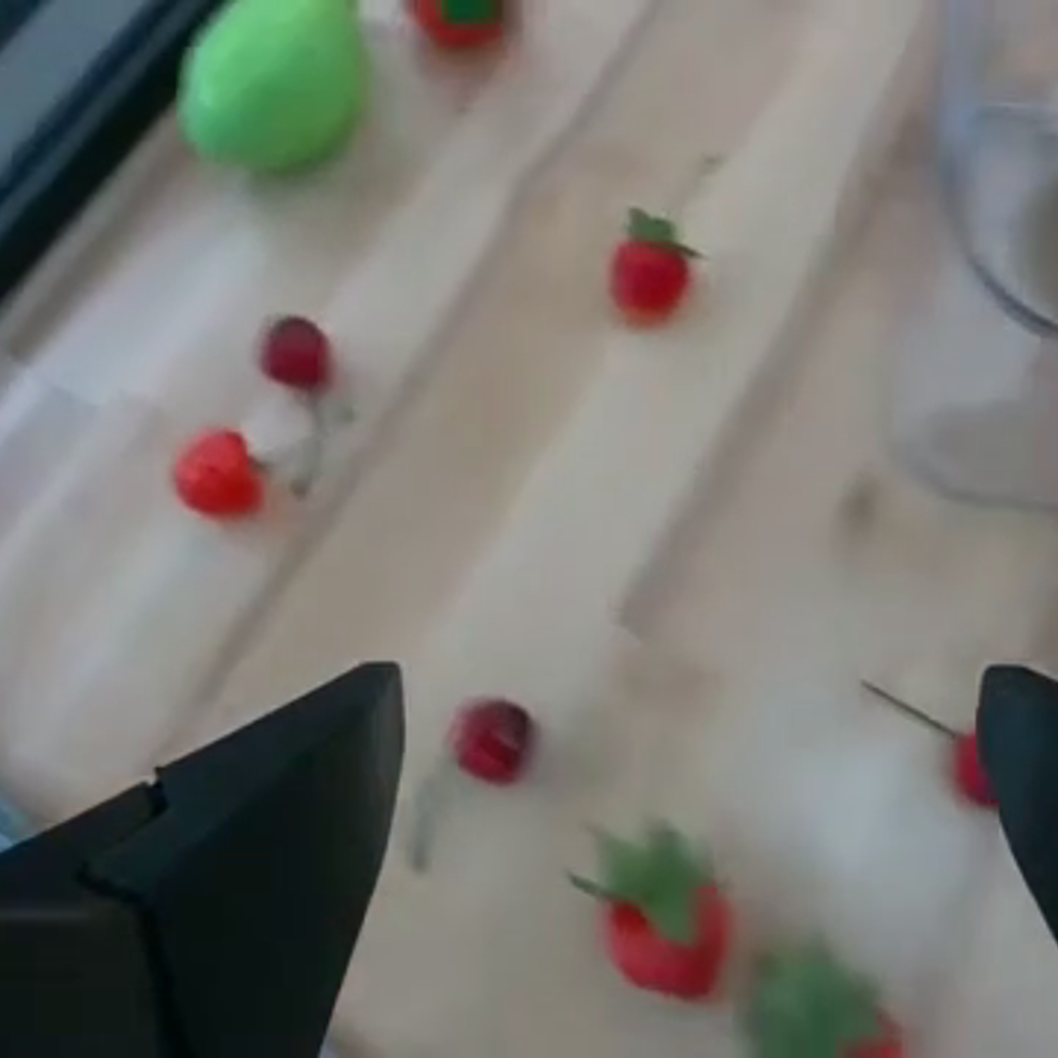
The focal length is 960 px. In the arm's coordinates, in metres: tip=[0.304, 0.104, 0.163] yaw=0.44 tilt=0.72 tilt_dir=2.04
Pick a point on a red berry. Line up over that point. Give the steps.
Red berry: at (492, 736)
Going straight down, the gripper lands at: (660, 823)
Offset right in the image ≈ -0.044 m
Offset up in the image ≈ 0.021 m
Image right, in the arm's axes = (cos(yaw), sin(yaw)) = (cos(0.44), sin(0.44)) = (0.905, 0.426)
Image up, in the arm's axes = (-sin(yaw), cos(yaw)) = (-0.426, 0.905)
Move = offset right × image right + offset up × image up = -0.044 × (0.905, 0.426) + 0.021 × (-0.426, 0.905) = (-0.049, 0.000) m
New position = tip + move = (0.304, 0.104) + (-0.049, 0.000) = (0.255, 0.104) m
Length of the move = √((-0.049)² + 0.000²) = 0.049 m
Lined up before the move (within 0.02 m)? 0.049 ≥ 0.02, so no
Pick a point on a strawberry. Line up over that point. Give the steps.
Strawberry: at (668, 909)
Going straight down, the gripper lands at: (660, 823)
Offset right in the image ≈ 0.001 m
Offset up in the image ≈ -0.022 m
Image right, in the arm's axes = (cos(yaw), sin(yaw)) = (cos(0.44), sin(0.44)) = (0.905, 0.426)
Image up, in the arm's axes = (-sin(yaw), cos(yaw)) = (-0.426, 0.905)
Move = offset right × image right + offset up × image up = 0.001 × (0.905, 0.426) + (-0.022) × (-0.426, 0.905) = (0.010, -0.019) m
New position = tip + move = (0.304, 0.104) + (0.010, -0.019) = (0.314, 0.085) m
Length of the move = √(0.010² + (-0.019)²) = 0.021 m
Lined up before the move (within 0.02 m)? 0.021 ≥ 0.02, so no
